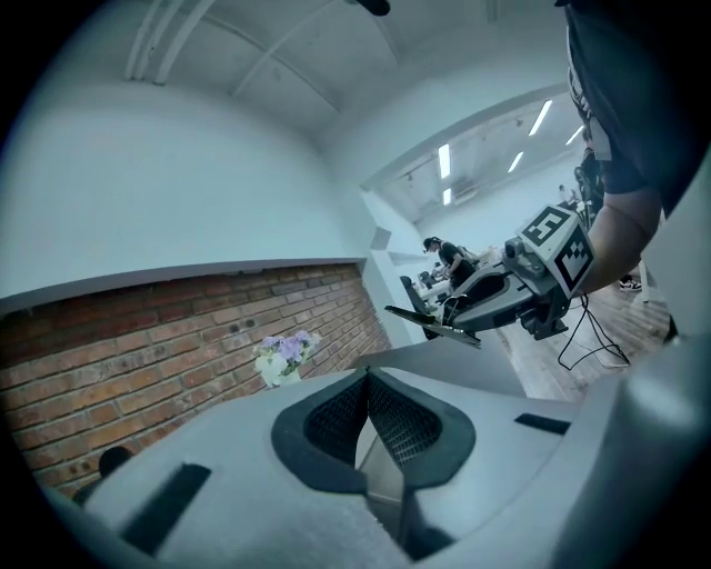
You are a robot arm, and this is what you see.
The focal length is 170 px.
### In this picture, how far from the camera is pixel column 320, row 153? Roughly is fine.
167 cm.

### What's the spatial distance between pixel column 309, row 220 and pixel column 250, row 365? Roughly is fine.
89 cm.

### Kindly provide the distance between pixel column 310, row 315 and pixel column 330, row 219. Roughly is fine.
77 cm.

### How do pixel column 257, row 270 and pixel column 330, row 219 compare, which is closer to the camera?
Pixel column 257, row 270.

### How far away from the viewer does pixel column 310, row 315 sit? Roughly is fine.
93 cm.

### Determine whether pixel column 250, row 365 or pixel column 330, row 288 is closer to the camera.
Pixel column 250, row 365.

### Checking: how far is pixel column 309, row 220 from my camera right now? Roughly is fine.
104 cm.

